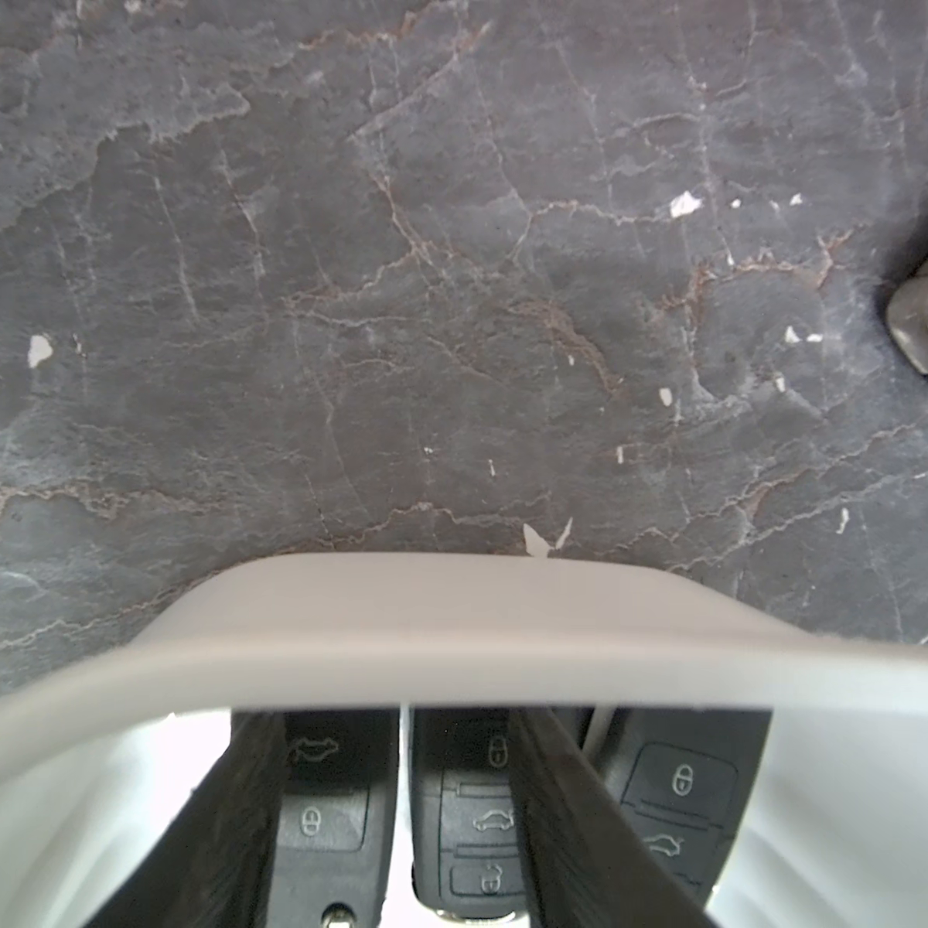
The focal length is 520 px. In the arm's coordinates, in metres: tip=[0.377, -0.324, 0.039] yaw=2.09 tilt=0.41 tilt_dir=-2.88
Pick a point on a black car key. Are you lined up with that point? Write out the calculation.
Black car key: pixel (332, 845)
Spot straight below the gripper: (396, 738)
Error right in the image ~ -0.012 m
Error up in the image ~ -0.017 m
Image right, in the arm's axes = (cos(yaw), sin(yaw)) = (cos(2.09), sin(2.09)) = (-0.496, 0.868)
Image up, in the arm's axes = (-sin(yaw), cos(yaw)) = (-0.868, -0.496)
Move = error right * image right + error up * image up = -0.012 * (-0.496, 0.868) + (-0.017) * (-0.868, -0.496) = (0.021, -0.002) m
Target = tip + move = (0.377, -0.324) + (0.021, -0.002) = (0.398, -0.326) m
Distance to move = sqrt(0.021**2 + (-0.002)**2) = 0.021 m
Lined up (within 0.02 m)? 0.021 >= 0.02, so no
